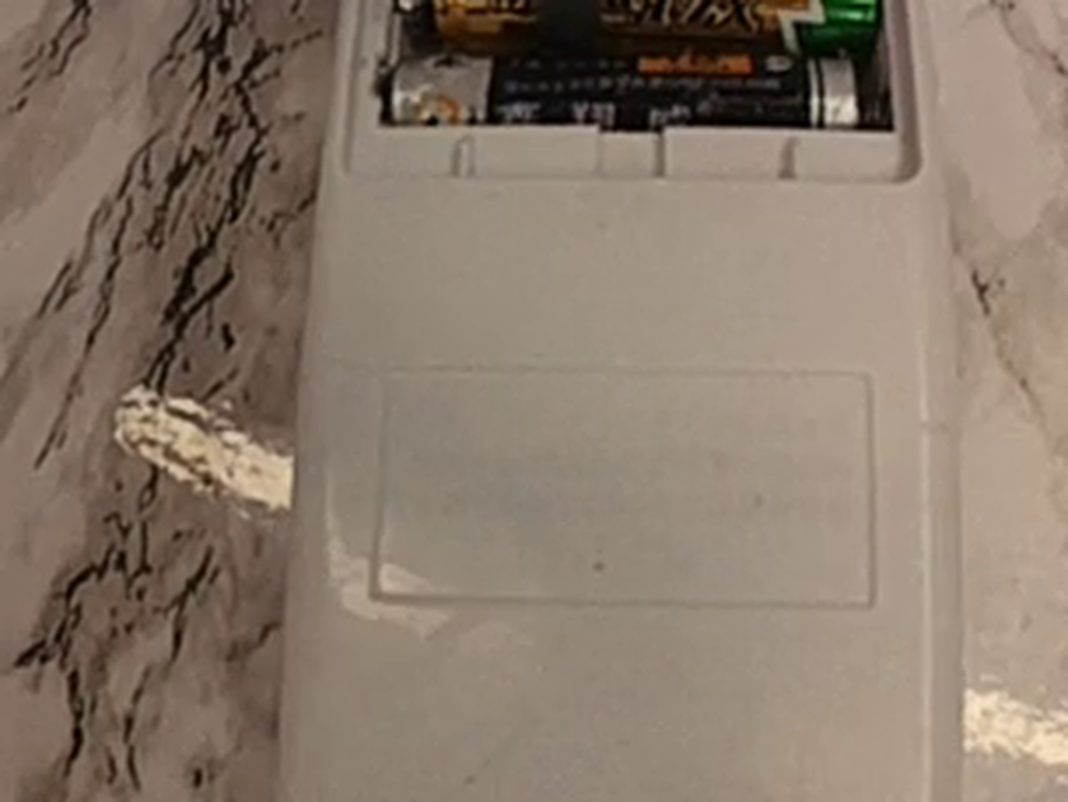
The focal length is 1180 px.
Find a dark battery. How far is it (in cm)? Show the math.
Position in the image: (618, 92)
Endpoints: (386, 92), (859, 92)
Size in pixels = 859 - 386 = 473 px
True size ~ 4.2 cm
Distance = focal length * true size / size in pixels = 1180 * 4.2 / 473 = 10.5 cm
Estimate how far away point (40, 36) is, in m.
0.12
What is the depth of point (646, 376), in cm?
9.1
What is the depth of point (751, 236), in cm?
9.4
